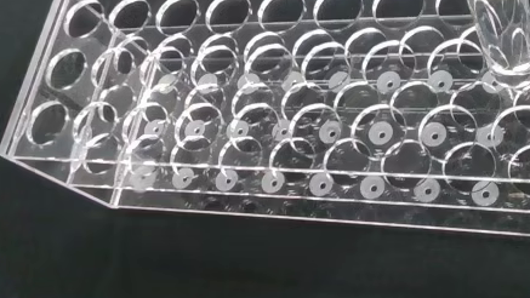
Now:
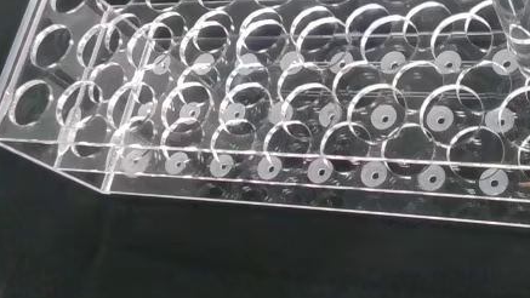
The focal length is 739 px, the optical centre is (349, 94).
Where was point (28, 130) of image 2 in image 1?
[45, 148]
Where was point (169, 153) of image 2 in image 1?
[177, 169]
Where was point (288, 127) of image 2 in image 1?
[294, 144]
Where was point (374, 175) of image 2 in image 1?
[372, 187]
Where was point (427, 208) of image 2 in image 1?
[422, 219]
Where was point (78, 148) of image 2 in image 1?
[89, 165]
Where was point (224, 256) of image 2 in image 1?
[231, 266]
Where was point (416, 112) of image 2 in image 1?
[413, 129]
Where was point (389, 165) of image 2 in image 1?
[388, 179]
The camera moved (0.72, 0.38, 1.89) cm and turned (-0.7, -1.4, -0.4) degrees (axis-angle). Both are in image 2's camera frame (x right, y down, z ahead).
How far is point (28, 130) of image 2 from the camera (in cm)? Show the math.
Same point in image 1: (45, 148)
Lens distortion: small
With the camera's turn undone = (45, 148) rotated by (0.7, 1.4, 0.4) degrees = (66, 136)
Disparity in x = 66 − 28 = 38 px
Pixels from centre = 66 − 349 = -283 px
Depth = (focal length × move right − pixels from centre × move ahead) / disparity = (739 × 0.72 − (-283) × 1.89) / 38 = (532.08 − (-534.87)) / 38 = 1066.95 / 38 = 28.1 cm
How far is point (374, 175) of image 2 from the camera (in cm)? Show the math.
Same point in image 1: (372, 187)
Lens distortion: small
With the camera's turn undone = (372, 187) rotated by (0.7, 1.4, 0.4) degrees = (389, 178)
Disparity in x = 389 − 374 = 15 px
Pixels from centre = 389 − 349 = 40 px
Depth = (focal length × move right − pixels from centre × move ahead) / disparity = (739 × 0.72 − 40 × 1.89) / 15 = (532.08 − 75.6) / 15 = 456.48 / 15 = 30.4 cm
